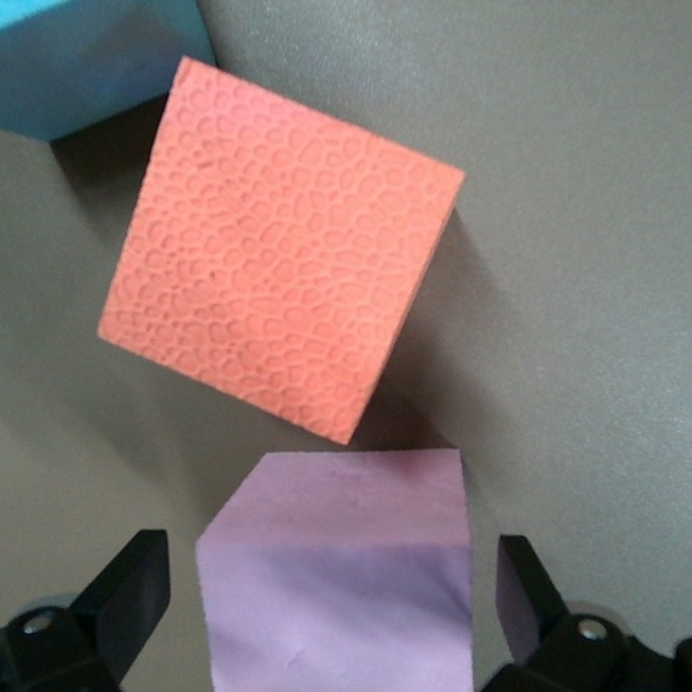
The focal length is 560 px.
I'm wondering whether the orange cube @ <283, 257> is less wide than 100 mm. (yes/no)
yes

